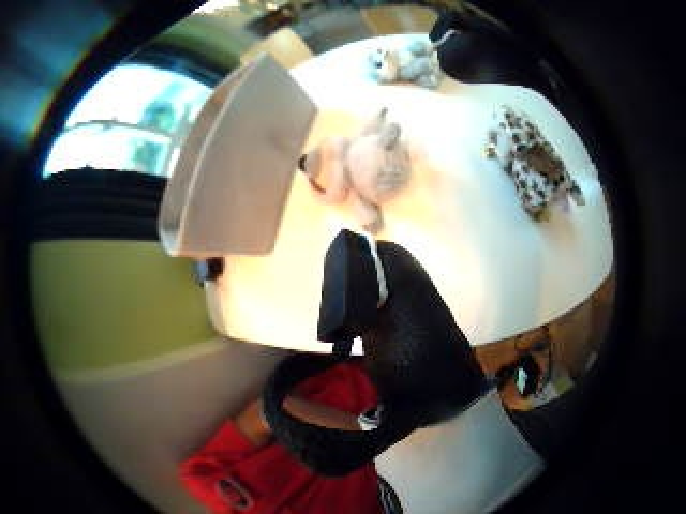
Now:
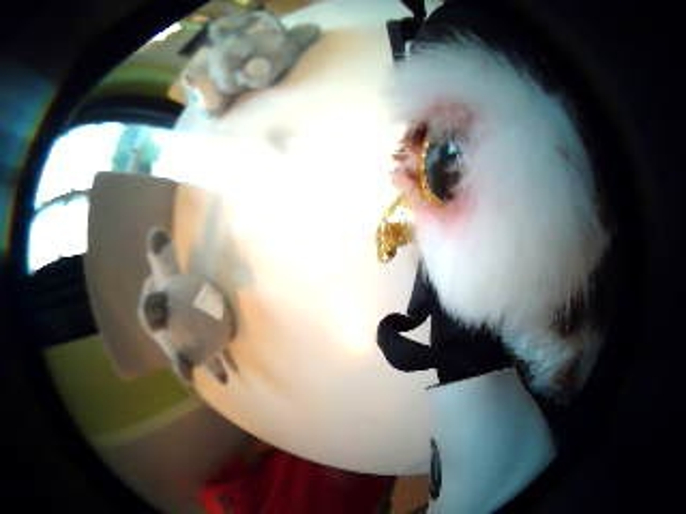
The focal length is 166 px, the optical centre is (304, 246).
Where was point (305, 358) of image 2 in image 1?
[457, 191]
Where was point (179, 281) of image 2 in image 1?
[400, 137]
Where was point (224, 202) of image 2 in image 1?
[400, 122]
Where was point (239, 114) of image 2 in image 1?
[404, 89]
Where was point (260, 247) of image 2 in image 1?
[431, 142]
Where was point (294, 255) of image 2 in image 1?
[450, 146]
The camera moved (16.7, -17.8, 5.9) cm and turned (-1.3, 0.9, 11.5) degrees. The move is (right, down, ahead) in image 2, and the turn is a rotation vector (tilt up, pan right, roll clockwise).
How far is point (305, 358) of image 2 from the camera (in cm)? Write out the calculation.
Match in image 1: (457, 191)
Lens distortion: too large to triangulate
Depth: about 9.3 cm
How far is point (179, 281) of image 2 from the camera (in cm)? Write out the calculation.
Match in image 1: (400, 137)
Lens distortion: too large to triangulate
Depth: about 9.8 cm
